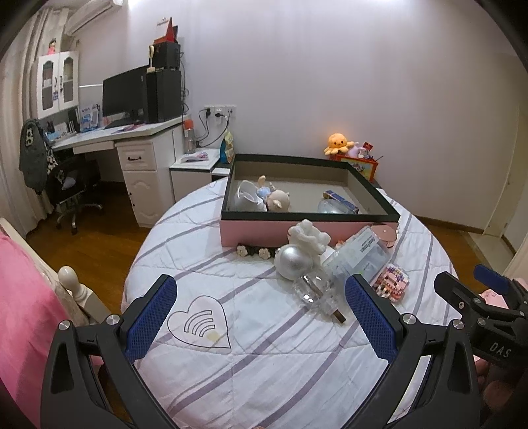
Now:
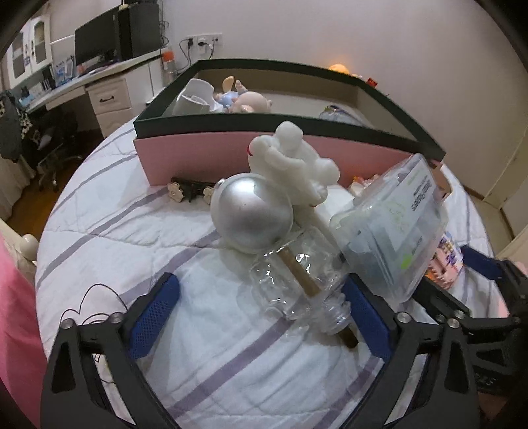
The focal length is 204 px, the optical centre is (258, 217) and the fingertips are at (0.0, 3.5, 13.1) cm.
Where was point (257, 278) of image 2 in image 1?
[296, 290]
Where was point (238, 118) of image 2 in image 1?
[278, 214]
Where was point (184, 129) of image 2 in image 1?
[247, 218]
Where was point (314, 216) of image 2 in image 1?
[317, 261]
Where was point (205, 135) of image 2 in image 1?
[259, 222]
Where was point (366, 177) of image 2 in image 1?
[344, 240]
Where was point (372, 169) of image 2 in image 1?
[348, 234]
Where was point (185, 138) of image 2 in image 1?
[247, 223]
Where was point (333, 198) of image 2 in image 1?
[327, 251]
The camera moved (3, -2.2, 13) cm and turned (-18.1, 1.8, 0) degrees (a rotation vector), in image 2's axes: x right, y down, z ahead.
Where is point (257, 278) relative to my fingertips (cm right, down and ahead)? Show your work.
Match in image 1: (296, 290)
Lens distortion: too large to triangulate
Depth by eye ≈ 11.1 cm
Right of the camera ≈ -0.1 cm
Down from the camera ≈ 3.5 cm
Offset = (right, down, depth) − fingertips = (-0.1, 3.5, 11.1) − (0.0, 3.5, 13.1) = (-0.1, 0.0, -2.0) cm
Between the fingers? yes
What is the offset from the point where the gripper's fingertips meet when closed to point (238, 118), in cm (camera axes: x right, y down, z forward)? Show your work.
Match in image 1: (278, 214)
Lens distortion: too large to triangulate
Depth by eye ≈ 11.5 cm
Right of the camera ≈ -1.2 cm
Down from the camera ≈ -6.1 cm
Offset = (right, down, depth) − fingertips = (-1.2, -6.1, 11.5) − (0.0, 3.5, 13.1) = (-1.2, -9.6, -1.6) cm
Between the fingers? no
